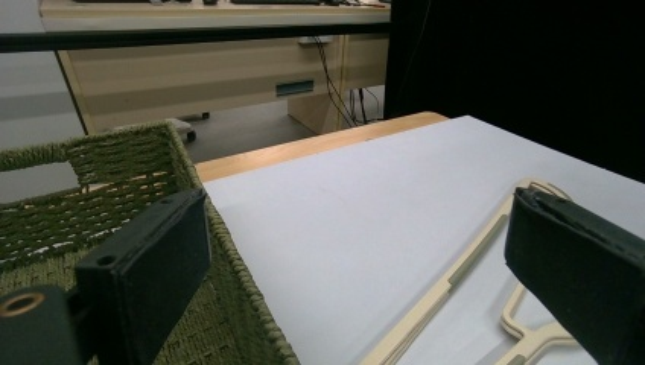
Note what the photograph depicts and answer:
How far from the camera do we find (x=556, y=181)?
1.641ft

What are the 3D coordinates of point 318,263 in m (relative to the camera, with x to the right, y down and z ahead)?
(-0.004, 0.083, 0.340)

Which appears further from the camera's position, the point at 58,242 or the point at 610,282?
the point at 58,242

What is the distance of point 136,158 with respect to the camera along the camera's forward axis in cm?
33.3

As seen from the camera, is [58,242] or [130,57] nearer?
[58,242]

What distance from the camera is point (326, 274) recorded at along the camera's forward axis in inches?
12.93

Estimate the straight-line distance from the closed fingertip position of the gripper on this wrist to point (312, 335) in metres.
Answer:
0.199

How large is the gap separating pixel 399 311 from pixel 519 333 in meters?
0.101

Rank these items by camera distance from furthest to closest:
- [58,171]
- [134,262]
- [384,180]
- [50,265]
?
[58,171]
[384,180]
[50,265]
[134,262]

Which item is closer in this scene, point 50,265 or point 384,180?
point 50,265

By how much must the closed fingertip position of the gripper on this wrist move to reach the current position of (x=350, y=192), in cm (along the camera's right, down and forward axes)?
(2.8, 0.6, 34.1)

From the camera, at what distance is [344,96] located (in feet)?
6.114

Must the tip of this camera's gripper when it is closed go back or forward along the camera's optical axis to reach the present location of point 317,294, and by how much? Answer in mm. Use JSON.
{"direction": "forward", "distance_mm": 194}

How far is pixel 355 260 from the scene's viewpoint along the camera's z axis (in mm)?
346

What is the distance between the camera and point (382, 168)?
0.515m

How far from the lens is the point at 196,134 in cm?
198.7

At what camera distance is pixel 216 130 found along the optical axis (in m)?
2.055

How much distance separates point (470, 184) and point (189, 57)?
1248mm

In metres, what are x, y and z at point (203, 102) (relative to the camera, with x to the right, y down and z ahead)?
(-0.529, -0.353, 1.453)

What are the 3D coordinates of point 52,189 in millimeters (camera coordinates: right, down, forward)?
(-1046, 26, 1265)

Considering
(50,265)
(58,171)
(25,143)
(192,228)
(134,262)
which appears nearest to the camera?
(134,262)

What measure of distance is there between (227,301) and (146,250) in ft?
0.629

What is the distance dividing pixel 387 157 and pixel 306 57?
1206mm

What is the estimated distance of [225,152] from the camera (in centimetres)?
181.0

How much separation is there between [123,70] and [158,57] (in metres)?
0.137

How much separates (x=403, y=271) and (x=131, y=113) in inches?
53.50

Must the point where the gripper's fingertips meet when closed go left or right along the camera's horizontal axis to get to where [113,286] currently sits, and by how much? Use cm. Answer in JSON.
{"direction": "left", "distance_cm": 4.6}
